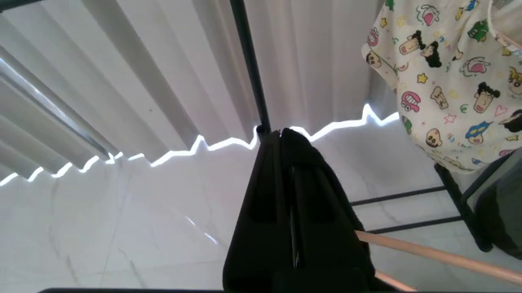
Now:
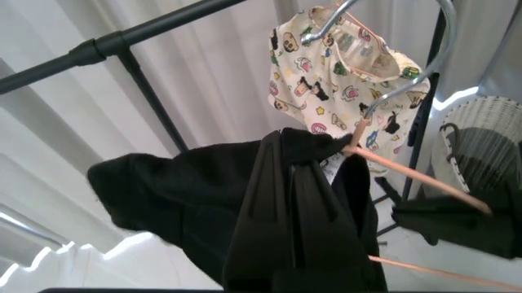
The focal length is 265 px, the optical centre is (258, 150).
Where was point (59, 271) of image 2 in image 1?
[106, 178]
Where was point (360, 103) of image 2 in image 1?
[482, 83]
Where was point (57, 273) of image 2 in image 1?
[104, 179]
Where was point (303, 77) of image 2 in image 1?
[418, 32]
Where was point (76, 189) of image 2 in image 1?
[129, 107]
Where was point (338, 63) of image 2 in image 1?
[481, 22]
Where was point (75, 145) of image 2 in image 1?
[135, 62]
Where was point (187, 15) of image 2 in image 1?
out of view
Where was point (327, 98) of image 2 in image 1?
[439, 65]
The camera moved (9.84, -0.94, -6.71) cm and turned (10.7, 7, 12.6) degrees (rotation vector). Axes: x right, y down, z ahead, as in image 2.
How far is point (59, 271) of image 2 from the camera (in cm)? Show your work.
In image 1: (106, 178)
Lens distortion: small
Without the rotation = (106, 178) rotated by (-10.7, -7, -12.6) degrees = (67, 276)
Shift in x = 67 - 59 = 8 px, too small to triangulate
Depth by eye ~ 146.8 cm
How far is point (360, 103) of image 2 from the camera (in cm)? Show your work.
In image 1: (482, 83)
Lens distortion: too large to triangulate
Depth by eye ~ 65.6 cm
